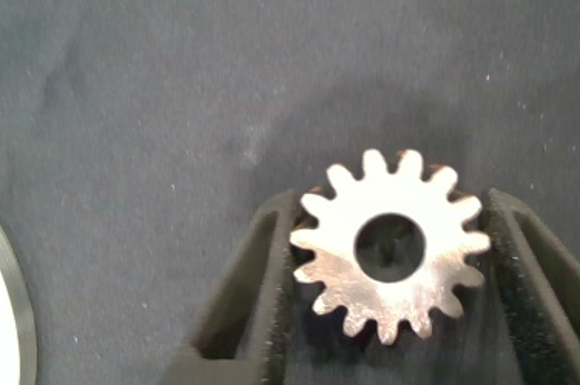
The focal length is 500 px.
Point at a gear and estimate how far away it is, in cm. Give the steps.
Pixel: (391, 194)
Endpoints: (373, 149), (402, 319)
Span in the image = √((402 − 373)² + (319 − 149)²) = 172 px
Physical span ≈ 3.8 cm
Depth = focal length × physical span / span in the image = 500 × 3.8 / 172 = 11.0 cm
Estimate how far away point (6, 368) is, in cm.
13.1
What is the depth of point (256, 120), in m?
0.127
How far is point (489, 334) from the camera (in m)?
0.132
